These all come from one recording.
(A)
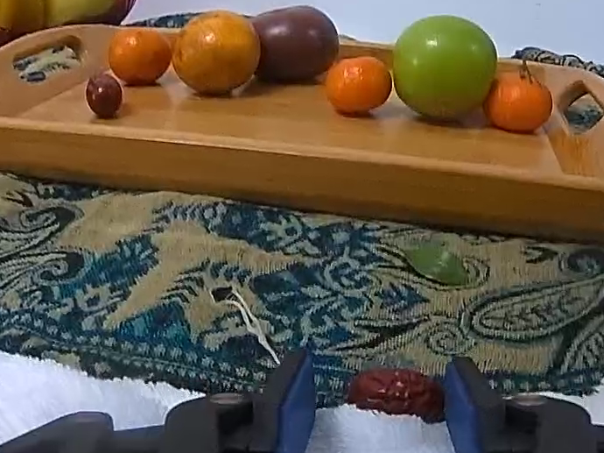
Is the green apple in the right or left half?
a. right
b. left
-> a.
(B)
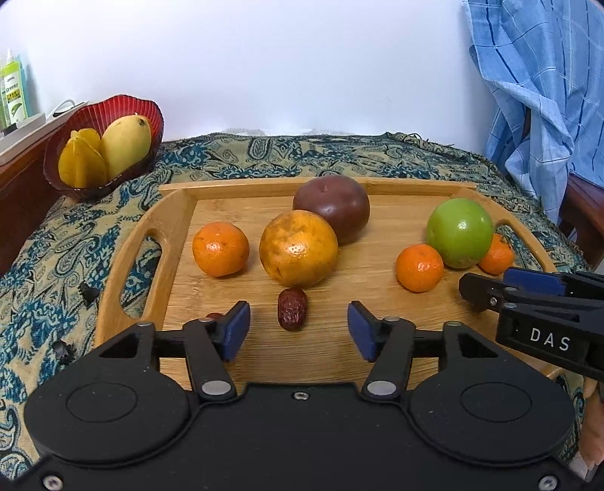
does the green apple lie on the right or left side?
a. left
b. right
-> b.
